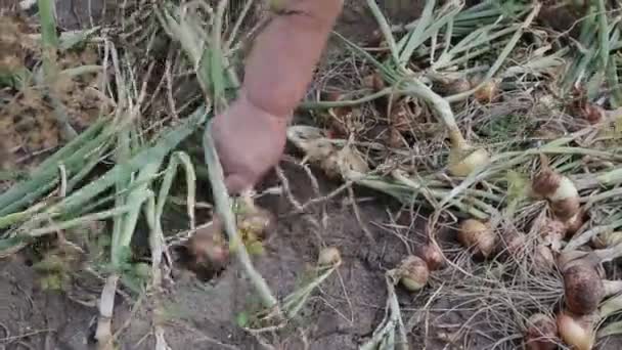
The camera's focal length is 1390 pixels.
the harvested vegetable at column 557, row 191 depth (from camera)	153.2 centimetres
